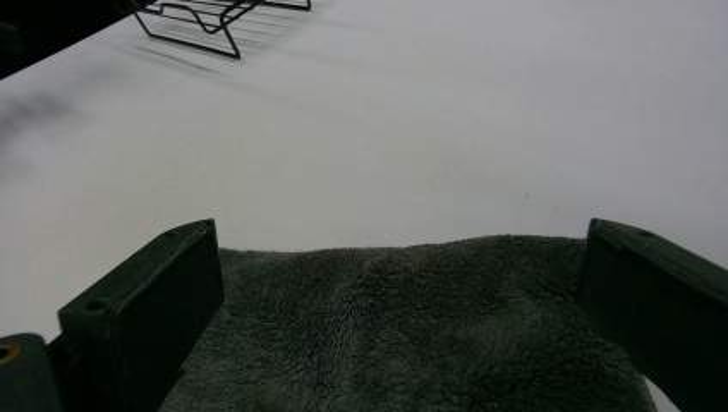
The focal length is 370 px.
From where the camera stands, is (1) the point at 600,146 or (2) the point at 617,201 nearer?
(2) the point at 617,201

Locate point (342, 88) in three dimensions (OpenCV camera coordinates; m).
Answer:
(-0.016, -0.092, 0.291)

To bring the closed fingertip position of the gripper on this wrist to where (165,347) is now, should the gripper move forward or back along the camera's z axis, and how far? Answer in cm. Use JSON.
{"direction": "back", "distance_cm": 4.5}

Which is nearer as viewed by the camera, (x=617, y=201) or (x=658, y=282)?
(x=658, y=282)

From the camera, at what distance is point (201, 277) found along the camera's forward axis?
8.0cm

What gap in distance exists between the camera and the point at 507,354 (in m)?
0.105

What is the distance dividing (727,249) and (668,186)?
36 mm

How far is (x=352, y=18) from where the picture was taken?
379 mm

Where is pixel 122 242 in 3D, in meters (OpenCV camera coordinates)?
(-0.149, 0.023, 0.229)

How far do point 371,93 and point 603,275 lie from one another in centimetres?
22.7

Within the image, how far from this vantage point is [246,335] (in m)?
0.146

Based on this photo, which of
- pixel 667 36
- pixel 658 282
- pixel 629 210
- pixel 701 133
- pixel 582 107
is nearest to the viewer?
pixel 658 282

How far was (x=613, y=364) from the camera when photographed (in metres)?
0.097

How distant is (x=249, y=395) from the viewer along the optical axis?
0.417ft

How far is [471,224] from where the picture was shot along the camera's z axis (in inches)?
7.20

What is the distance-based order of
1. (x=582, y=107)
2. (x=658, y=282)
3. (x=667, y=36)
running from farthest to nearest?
(x=667, y=36)
(x=582, y=107)
(x=658, y=282)

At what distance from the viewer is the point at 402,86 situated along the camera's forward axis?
27.6 centimetres

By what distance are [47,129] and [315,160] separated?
0.303 m

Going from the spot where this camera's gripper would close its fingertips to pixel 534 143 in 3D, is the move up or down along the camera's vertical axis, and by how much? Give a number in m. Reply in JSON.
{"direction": "up", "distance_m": 0.042}

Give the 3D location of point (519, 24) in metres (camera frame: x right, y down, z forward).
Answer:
(0.126, -0.146, 0.300)

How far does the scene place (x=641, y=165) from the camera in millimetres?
184

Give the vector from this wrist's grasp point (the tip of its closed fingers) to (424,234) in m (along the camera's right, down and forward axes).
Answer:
(0.022, 0.008, 0.073)

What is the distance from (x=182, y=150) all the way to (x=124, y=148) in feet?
0.207

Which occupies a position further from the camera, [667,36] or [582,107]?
[667,36]

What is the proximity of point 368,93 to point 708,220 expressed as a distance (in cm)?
20.8

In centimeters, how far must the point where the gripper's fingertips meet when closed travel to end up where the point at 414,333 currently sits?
3.9

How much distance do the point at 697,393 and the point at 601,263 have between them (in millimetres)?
26
